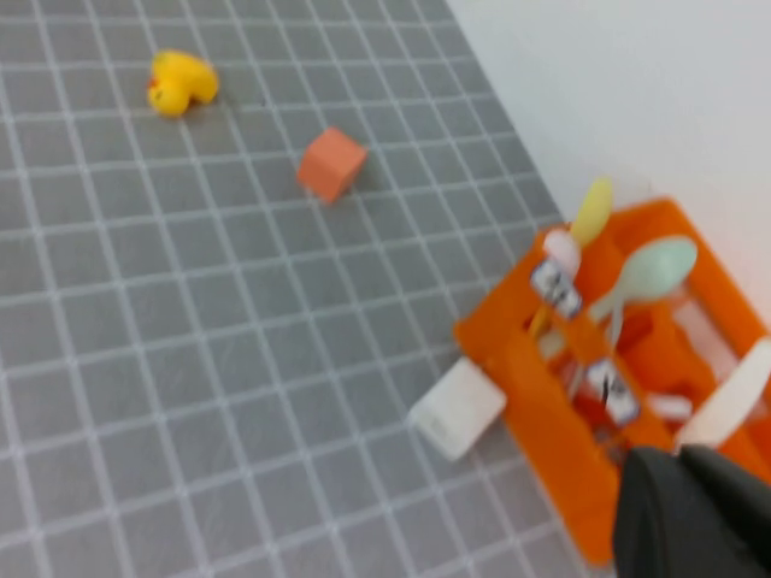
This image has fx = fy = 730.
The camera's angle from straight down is 37°.
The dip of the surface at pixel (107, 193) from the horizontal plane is 0°.
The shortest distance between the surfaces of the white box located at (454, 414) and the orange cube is 16.0 centimeters.
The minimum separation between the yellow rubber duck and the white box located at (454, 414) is 28.3 centimeters.
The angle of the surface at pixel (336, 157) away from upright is 87°.
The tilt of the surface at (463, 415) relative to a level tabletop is 0°.
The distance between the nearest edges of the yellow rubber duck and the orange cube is 8.8 centimeters.
